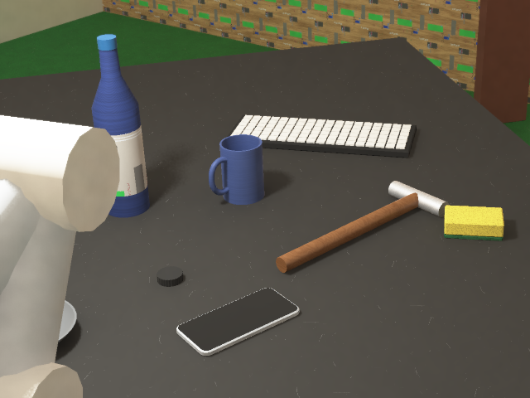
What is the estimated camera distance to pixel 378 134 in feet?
5.763

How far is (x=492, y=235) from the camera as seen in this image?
1.404 metres

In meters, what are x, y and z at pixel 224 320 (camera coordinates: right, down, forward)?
(-0.055, 0.165, 1.233)

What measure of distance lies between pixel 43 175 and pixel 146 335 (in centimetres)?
44.1

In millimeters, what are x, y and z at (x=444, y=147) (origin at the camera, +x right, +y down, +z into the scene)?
(341, -98, 1726)

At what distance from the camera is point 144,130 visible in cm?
186.0

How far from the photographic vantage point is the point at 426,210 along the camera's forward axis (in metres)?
1.491

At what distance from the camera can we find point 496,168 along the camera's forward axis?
1634 mm

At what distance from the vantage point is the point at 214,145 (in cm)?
177.8

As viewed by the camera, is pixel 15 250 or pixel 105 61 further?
pixel 105 61

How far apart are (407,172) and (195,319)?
0.574 meters

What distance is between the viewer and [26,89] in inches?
83.12

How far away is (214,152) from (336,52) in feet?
2.087

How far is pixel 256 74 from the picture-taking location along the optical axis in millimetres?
2137

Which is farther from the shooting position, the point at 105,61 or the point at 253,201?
the point at 253,201

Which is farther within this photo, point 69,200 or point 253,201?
point 253,201

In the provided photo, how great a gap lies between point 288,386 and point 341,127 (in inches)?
30.68
